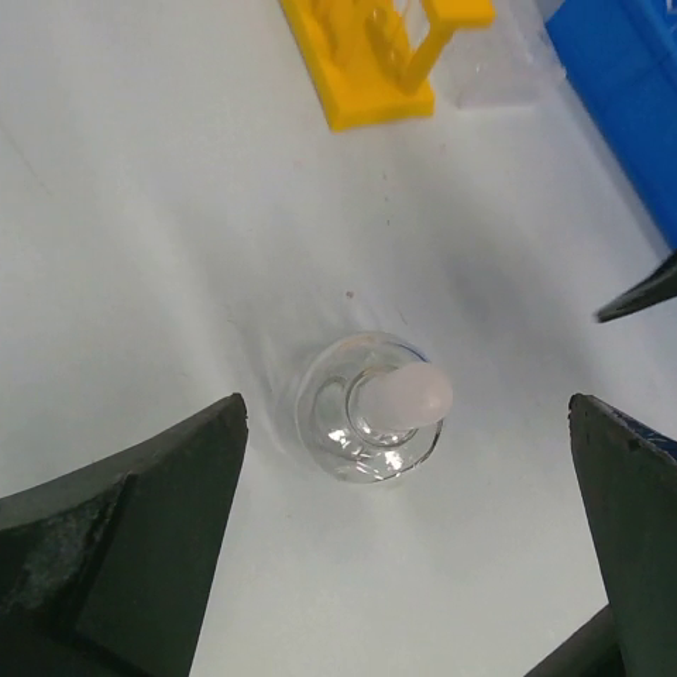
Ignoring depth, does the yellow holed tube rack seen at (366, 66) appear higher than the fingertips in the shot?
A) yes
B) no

A

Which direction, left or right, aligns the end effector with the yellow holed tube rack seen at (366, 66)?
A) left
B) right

A

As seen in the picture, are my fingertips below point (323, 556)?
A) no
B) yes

A

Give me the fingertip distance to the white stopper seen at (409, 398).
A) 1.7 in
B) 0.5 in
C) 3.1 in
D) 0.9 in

C

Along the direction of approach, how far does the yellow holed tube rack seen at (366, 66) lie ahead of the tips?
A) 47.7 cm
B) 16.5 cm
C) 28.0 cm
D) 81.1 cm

C

